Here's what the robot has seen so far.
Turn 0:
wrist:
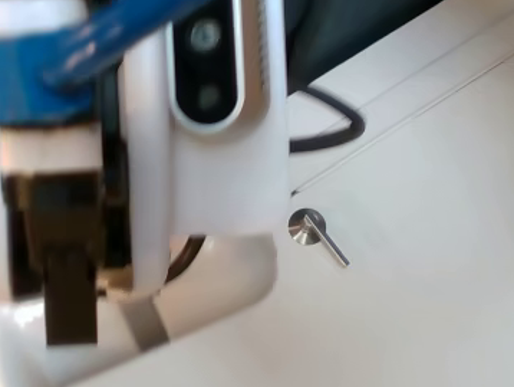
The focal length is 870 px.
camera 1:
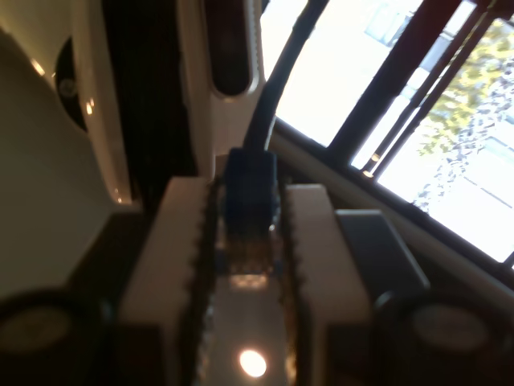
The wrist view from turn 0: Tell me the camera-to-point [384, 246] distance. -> ~1.69 m
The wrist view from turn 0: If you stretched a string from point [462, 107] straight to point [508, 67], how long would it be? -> ~0.15 m
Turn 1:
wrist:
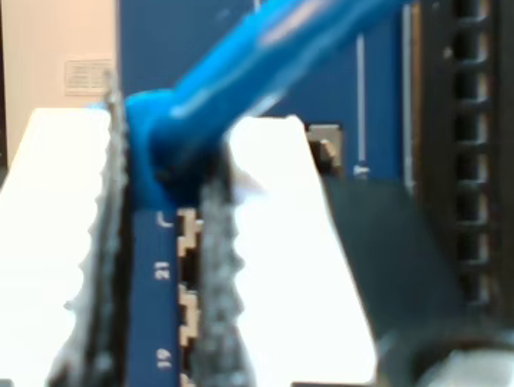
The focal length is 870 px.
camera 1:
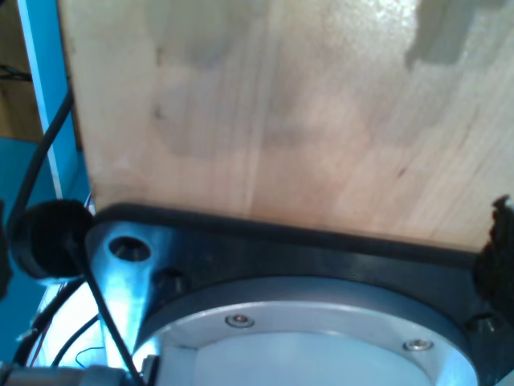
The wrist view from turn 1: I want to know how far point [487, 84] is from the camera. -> ~0.13 m
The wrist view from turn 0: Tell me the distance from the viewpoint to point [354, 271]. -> ~1.68 m
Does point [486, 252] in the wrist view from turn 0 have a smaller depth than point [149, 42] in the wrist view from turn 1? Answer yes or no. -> no
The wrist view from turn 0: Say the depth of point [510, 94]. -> ~1.84 m
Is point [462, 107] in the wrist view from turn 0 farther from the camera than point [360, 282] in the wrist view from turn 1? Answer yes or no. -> yes
